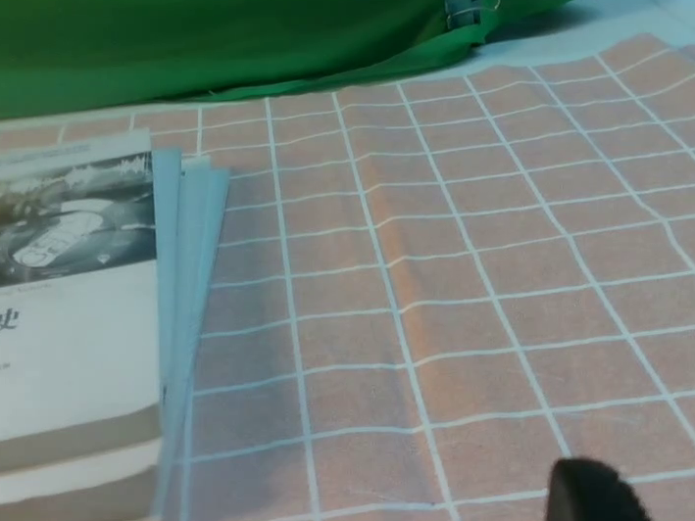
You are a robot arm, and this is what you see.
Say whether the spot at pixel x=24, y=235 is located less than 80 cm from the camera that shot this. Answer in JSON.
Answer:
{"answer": true}
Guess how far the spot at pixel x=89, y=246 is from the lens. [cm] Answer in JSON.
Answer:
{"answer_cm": 35.2}
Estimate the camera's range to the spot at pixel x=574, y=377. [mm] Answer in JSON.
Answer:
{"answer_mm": 322}
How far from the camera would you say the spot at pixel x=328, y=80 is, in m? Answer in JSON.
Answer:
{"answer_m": 0.580}
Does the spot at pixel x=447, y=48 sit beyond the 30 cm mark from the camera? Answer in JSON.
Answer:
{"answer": true}
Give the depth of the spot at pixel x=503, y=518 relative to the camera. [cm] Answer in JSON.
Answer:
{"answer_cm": 27.0}
